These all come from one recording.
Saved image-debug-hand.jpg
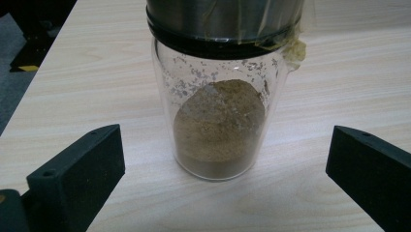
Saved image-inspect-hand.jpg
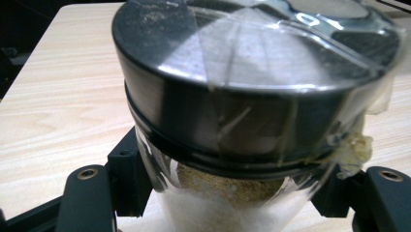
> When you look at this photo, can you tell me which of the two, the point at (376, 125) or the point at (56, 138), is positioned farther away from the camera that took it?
the point at (376, 125)
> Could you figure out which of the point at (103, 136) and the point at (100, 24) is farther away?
the point at (100, 24)
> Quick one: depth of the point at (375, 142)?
20.8 cm
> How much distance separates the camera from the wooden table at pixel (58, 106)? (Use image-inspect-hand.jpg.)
21.8 cm
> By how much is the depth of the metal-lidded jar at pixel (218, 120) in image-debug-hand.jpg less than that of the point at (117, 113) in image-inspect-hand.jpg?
10.6 cm
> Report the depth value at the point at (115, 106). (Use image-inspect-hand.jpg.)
22.1 cm
